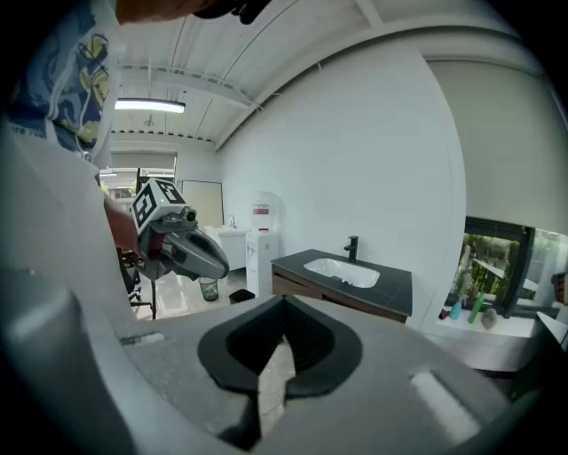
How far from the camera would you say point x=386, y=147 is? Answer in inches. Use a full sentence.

Along the camera's viewing axis, point x=386, y=147 is 27.2 in out.

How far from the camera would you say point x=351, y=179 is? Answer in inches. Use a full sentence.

Along the camera's viewing axis, point x=351, y=179 is 35.9 in out.

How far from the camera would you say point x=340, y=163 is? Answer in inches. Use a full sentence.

Along the camera's viewing axis, point x=340, y=163 is 37.6 in out.

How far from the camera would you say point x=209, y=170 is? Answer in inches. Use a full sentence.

Along the camera's viewing axis, point x=209, y=170 is 119.6 in out.

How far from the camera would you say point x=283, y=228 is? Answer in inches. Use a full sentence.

Along the camera's viewing axis, point x=283, y=228 is 58.4 in out.

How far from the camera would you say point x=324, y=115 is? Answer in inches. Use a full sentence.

Along the camera's viewing axis, point x=324, y=115 is 39.1 in out.

